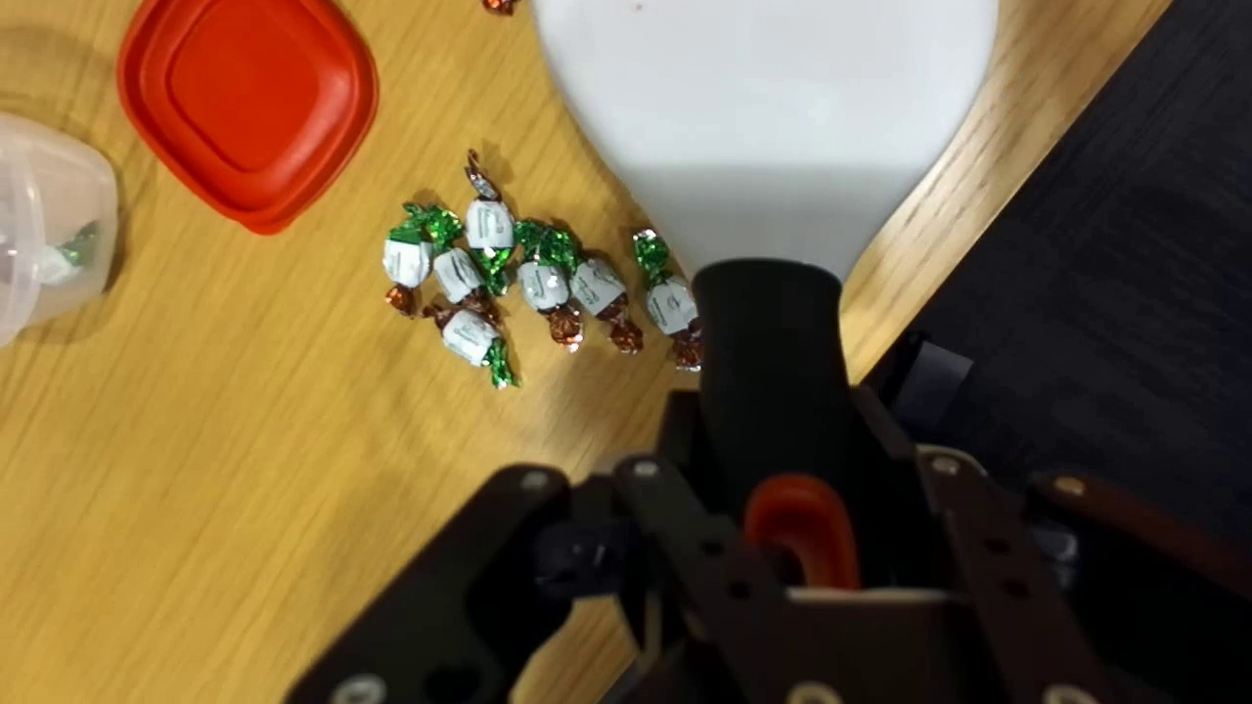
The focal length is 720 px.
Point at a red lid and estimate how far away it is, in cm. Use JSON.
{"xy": [249, 89], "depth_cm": 33.4}
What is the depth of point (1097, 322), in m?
0.986
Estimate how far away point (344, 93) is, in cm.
32.4
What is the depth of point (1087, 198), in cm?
96.3
